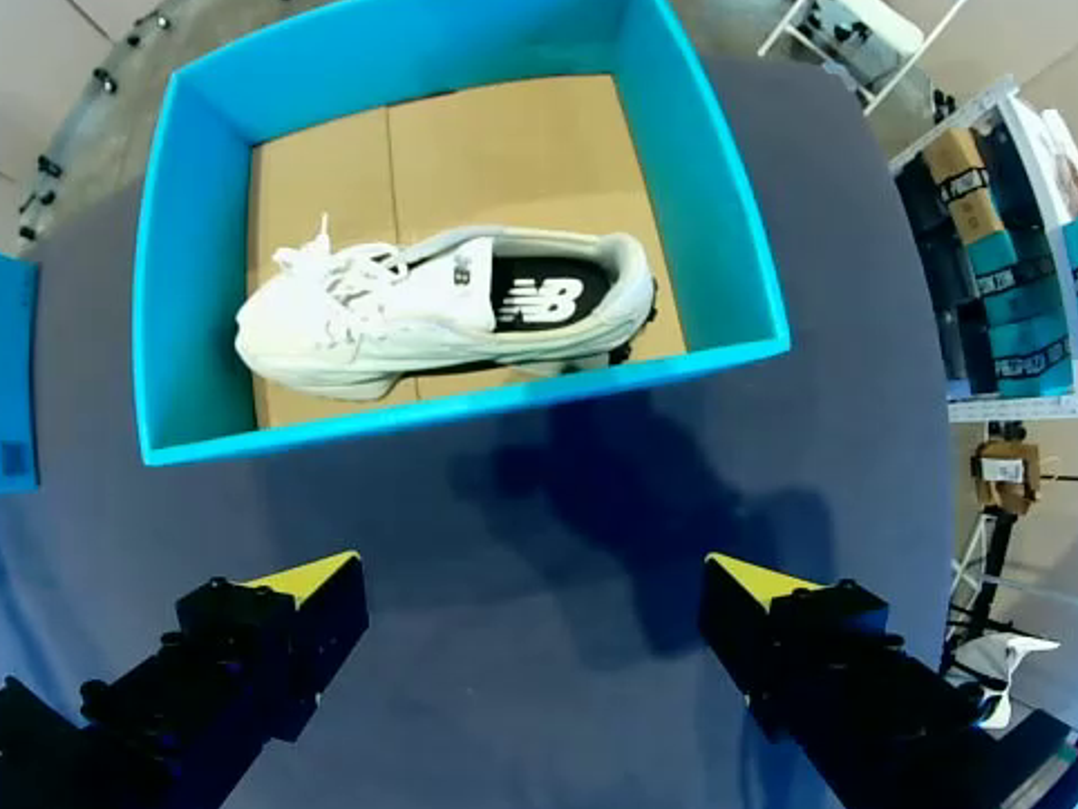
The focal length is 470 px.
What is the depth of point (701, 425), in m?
0.356
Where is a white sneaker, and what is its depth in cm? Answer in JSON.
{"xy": [448, 311], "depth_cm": 24.4}
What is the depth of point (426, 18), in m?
0.264
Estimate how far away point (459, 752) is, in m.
0.333
